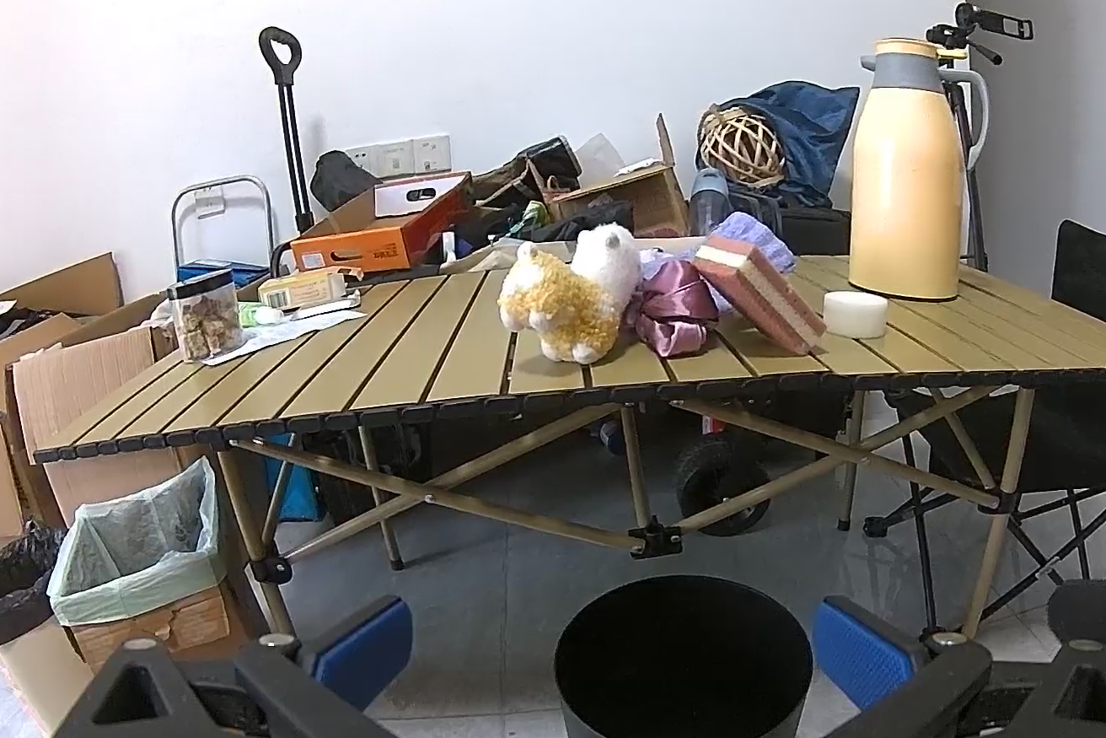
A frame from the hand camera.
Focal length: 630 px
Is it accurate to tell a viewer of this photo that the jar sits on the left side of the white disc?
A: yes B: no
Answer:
A: yes
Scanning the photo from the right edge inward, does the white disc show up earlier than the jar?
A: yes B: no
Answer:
A: yes
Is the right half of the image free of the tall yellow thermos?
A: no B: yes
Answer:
A: no
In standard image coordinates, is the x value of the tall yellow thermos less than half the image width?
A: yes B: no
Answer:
B: no
